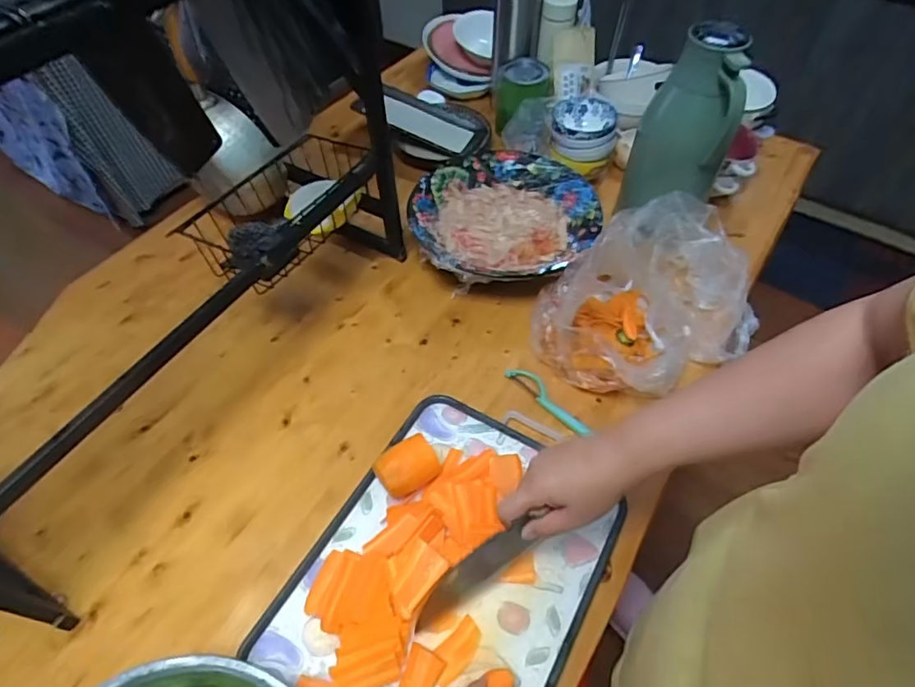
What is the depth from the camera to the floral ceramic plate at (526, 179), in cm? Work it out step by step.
Opposite edges: (406, 217), (603, 217)
True span parallel to the image plane ≈ 31.4 cm
Apparent span = 603 - 406 = 197 px
Focal length ≈ 550 px
Depth = focal length · true span / apparent span = 550 · 31.4 / 197 = 87.7 cm
